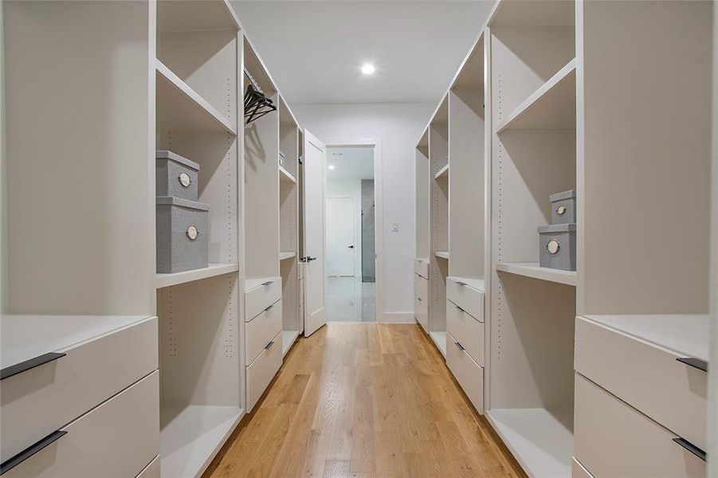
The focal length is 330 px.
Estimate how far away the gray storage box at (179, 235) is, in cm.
119.6
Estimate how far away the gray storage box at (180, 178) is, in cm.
121.4
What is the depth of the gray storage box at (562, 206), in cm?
125.9
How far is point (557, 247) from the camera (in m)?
1.23
